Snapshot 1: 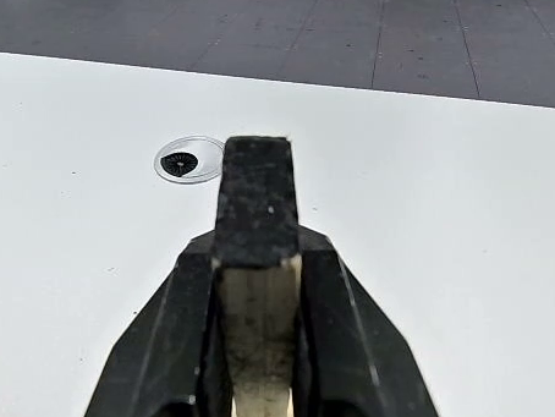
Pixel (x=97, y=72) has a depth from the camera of 0.370 meters.
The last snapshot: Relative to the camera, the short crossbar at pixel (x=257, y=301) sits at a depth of 0.063 meters.
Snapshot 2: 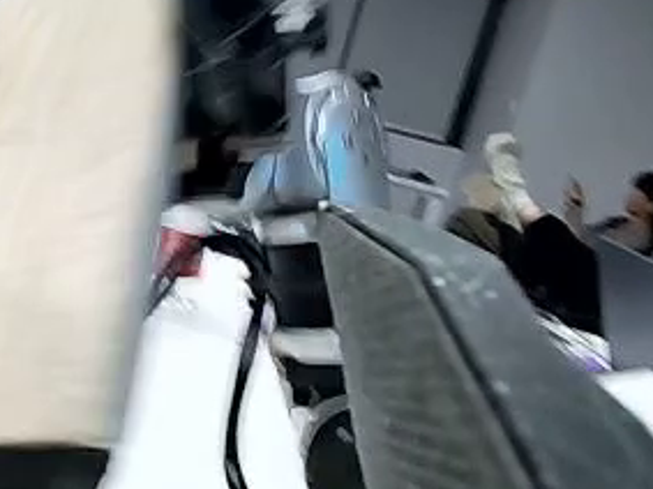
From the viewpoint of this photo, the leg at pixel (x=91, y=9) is 0.177 meters away.
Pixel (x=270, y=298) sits 0.338 meters from the camera.
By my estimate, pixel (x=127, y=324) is 0.143 meters from the camera.
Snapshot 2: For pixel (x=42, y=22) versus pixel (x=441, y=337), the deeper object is pixel (x=42, y=22).
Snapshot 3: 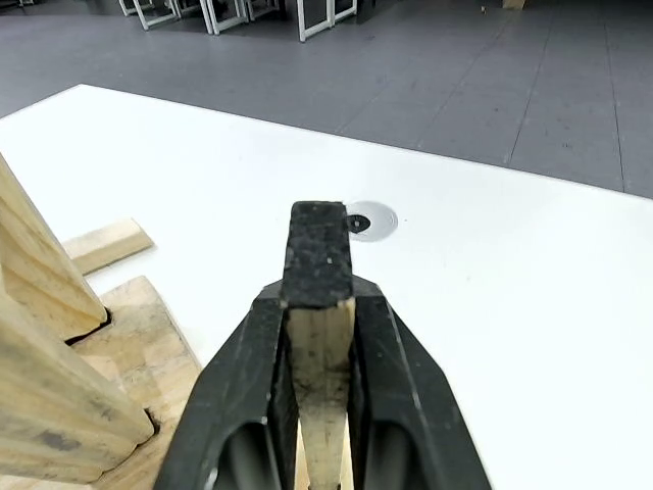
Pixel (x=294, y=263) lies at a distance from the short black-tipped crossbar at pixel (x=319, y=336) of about 0.016 meters.
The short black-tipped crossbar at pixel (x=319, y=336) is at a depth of 0.064 meters.
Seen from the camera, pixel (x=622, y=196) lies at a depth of 0.290 meters.
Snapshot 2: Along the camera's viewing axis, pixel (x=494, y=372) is 0.065 meters out.
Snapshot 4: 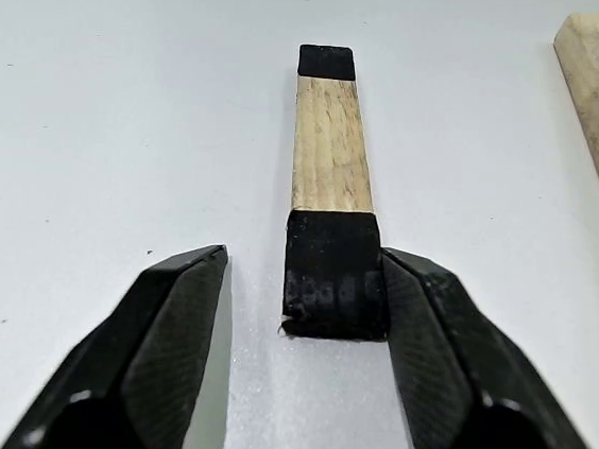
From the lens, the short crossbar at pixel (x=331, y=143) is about 0.115 meters away.
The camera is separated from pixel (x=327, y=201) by 0.102 meters.
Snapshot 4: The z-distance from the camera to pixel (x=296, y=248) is 0.091 meters.
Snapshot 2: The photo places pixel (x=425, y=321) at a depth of 0.071 meters.
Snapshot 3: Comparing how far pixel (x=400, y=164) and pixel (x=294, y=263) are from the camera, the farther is pixel (x=400, y=164).
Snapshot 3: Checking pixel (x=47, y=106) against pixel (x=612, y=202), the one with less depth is pixel (x=612, y=202).
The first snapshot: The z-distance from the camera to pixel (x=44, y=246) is 0.220 meters.
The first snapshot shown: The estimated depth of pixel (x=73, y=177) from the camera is 0.263 meters.
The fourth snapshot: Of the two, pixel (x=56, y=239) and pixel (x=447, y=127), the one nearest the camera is pixel (x=56, y=239).
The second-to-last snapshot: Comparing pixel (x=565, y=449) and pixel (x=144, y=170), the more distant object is pixel (x=144, y=170).
